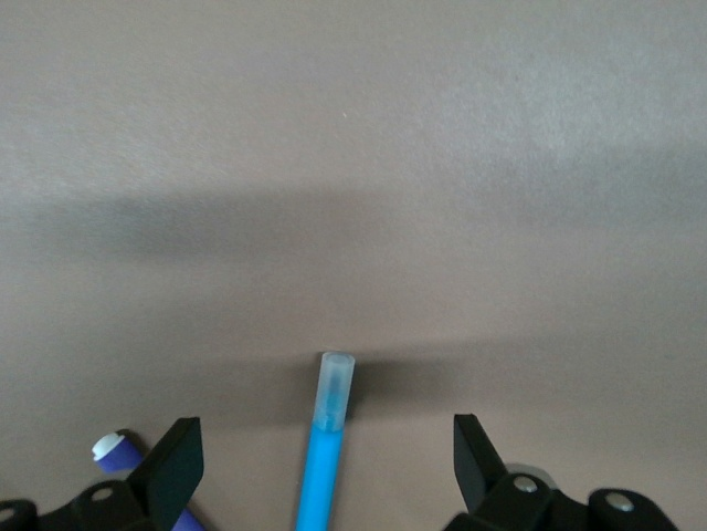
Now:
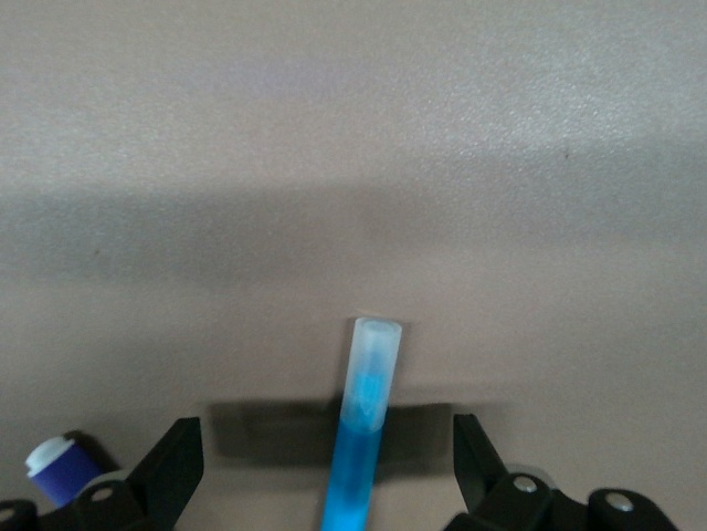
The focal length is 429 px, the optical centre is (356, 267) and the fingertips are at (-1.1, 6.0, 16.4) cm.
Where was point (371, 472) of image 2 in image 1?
[334, 461]
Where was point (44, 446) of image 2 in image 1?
[104, 439]
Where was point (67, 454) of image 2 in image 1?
[120, 445]
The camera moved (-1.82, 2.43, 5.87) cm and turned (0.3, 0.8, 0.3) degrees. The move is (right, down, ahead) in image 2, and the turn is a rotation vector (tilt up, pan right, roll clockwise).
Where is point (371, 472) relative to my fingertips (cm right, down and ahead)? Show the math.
Match in image 1: (334, 461)
Lens distortion: small
Corrected for the turn = (334, 461) rotated by (-0.3, -0.8, -0.3) degrees = (329, 464)
Parallax in x = 329 − 371 = -42 px
Pixels from centre = 329 − 356 = -27 px
Depth = (focal length × move right − pixels from centre × move ahead) ÷ parallax = (429 × (-1.82) − (-27) × 5.87) ÷ (-42) = (-780.78 − (-158.49)) ÷ (-42) = -622.29 ÷ (-42) = 14.8 cm
Right of the camera = (x − centre x) × depth ÷ focal length = (371 − 356) × 14.8 ÷ 429 = 0.5 cm
Down from the camera = (y − centre y) × depth ÷ focal length = (472 − 267) × 14.8 ÷ 429 = 7.1 cm
From the fingertips = (right, down, depth) − fingertips = (0.5, 7.1, 14.8) − (-1.1, 6.0, 16.4) = (1.6, 1.1, -1.6) cm
Between the fingers? yes
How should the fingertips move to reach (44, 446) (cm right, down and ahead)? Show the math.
Match in image 1: (104, 439)
Lens distortion: small
Corrected for the turn = (104, 439) rotated by (-0.3, -0.8, -0.3) degrees = (96, 444)
Parallax in x = 96 − 44 = 52 px
Pixels from centre = 96 − 356 = -260 px
Depth = (focal length × move right − pixels from centre × move ahead) ÷ parallax = (429 × (-1.82) − (-260) × 5.87) ÷ 52 = (-780.78 − (-1526.2)) ÷ 52 = 745.42 ÷ 52 = 14.3 cm
Right of the camera ≈ -10.5 cm
Down from the camera ≈ 6.1 cm
From the fingertips = (right, down, depth) − fingertips = (-10.5, 6.1, 14.3) − (-1.1, 6.0, 16.4) = (-9.4, 0.1, -2.1) cm
Between the fingers? no
